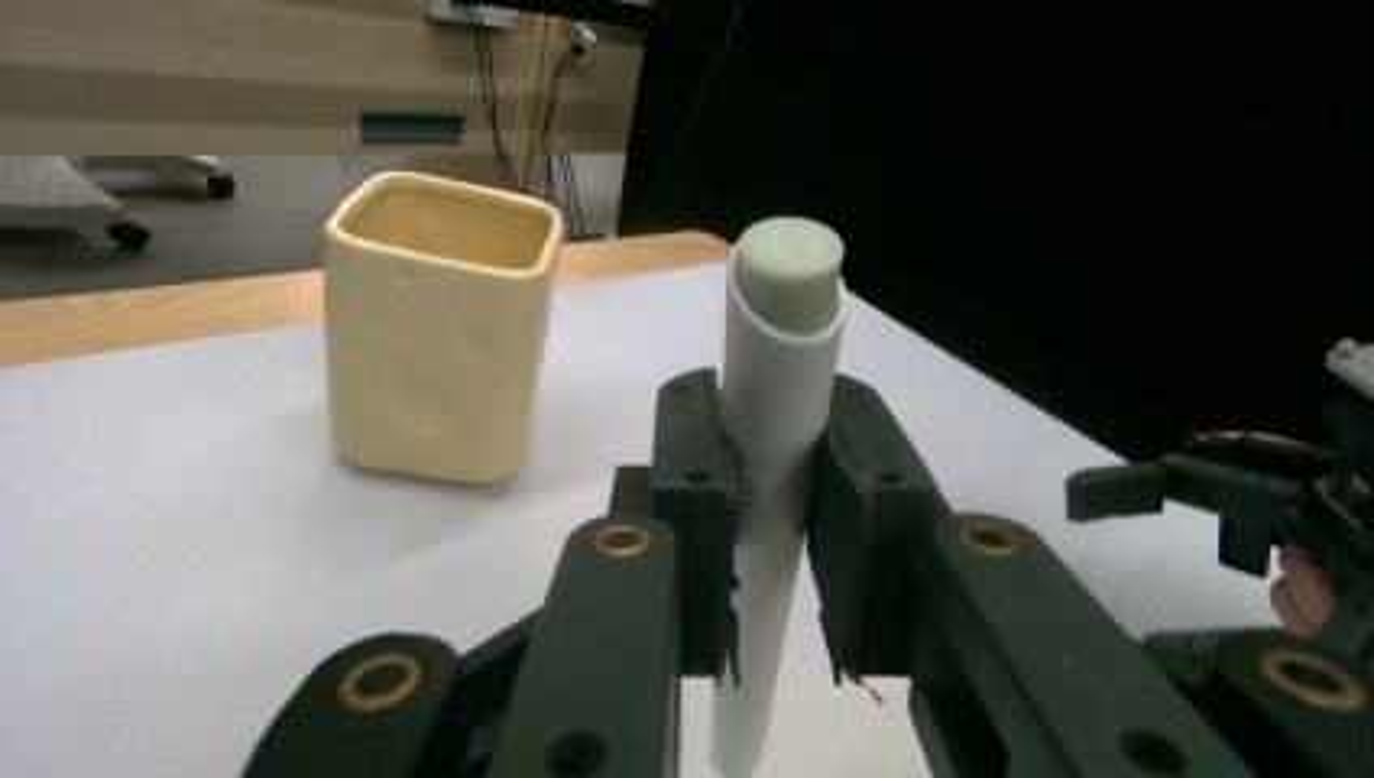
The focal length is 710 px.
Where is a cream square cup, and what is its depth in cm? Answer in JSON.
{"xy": [439, 325], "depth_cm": 25.8}
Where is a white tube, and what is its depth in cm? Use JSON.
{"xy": [779, 403], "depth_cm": 8.6}
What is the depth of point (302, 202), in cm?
185.4
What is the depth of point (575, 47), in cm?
152.7
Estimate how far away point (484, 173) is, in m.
1.619
